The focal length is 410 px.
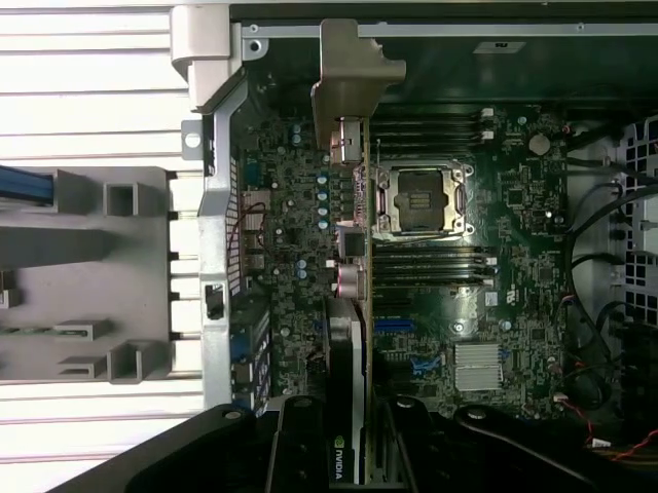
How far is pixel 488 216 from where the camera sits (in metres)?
0.38

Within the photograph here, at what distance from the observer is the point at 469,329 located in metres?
0.39

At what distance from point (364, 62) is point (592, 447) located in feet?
1.27

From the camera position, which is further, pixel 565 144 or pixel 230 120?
pixel 565 144

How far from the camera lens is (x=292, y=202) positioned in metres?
0.37

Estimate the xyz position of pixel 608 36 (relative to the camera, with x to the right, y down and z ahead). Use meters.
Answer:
(0.164, -0.126, 0.235)

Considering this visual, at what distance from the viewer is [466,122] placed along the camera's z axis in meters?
0.38

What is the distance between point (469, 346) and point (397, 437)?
319 millimetres

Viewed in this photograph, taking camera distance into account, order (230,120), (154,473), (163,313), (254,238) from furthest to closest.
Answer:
1. (163,313)
2. (254,238)
3. (230,120)
4. (154,473)

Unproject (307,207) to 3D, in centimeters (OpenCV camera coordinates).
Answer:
(-1.9, -4.0, 37.9)

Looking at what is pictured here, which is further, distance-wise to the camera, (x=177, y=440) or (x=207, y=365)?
(x=207, y=365)

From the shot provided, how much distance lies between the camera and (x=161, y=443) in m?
0.09

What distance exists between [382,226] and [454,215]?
0.07 metres

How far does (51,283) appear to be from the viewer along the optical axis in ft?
1.28

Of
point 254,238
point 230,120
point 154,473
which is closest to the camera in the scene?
point 154,473

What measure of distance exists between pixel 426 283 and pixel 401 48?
0.691 ft

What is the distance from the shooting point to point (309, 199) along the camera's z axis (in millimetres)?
378

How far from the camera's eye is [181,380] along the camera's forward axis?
403 millimetres

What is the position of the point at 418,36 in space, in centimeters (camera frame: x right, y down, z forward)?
(5.2, -12.4, 23.2)

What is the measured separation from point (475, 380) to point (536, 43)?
28.6cm

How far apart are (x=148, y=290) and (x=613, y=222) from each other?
46.3 centimetres

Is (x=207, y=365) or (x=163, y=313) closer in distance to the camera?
(x=207, y=365)

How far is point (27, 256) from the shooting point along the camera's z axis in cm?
28.2
